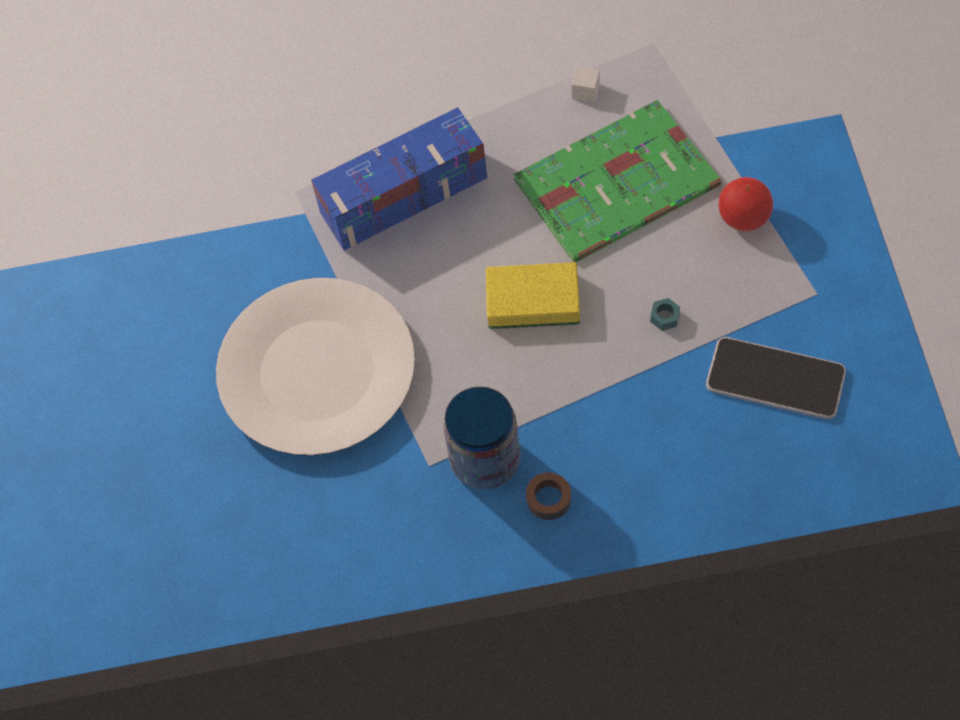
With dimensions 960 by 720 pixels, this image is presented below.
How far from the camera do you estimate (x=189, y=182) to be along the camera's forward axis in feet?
10.841

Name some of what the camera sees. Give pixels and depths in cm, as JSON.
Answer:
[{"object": "jar", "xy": [482, 437], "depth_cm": 184.9}, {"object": "plate", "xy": [315, 366], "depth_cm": 202.7}]

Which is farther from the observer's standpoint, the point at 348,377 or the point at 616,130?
the point at 616,130

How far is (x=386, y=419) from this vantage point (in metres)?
1.971

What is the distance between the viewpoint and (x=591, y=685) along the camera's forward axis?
1685 millimetres

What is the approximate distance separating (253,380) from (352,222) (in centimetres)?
22.7

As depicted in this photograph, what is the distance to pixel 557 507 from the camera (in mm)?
1906

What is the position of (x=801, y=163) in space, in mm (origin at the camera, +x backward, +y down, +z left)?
(-2122, -244, -400)

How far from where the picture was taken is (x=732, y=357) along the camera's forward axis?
6.535 ft

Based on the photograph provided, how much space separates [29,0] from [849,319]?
7.136 ft

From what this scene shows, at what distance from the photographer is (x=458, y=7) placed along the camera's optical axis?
3.463 meters

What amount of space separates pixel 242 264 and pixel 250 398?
19.4cm

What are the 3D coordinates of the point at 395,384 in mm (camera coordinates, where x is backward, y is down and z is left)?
(-1997, 29, 99)

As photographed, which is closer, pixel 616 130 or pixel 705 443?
pixel 705 443

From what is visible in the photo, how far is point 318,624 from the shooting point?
1.881 m

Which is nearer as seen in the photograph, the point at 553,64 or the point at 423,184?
the point at 423,184

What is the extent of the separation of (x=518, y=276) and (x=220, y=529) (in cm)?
46.0

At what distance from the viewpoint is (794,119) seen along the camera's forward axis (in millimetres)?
3278
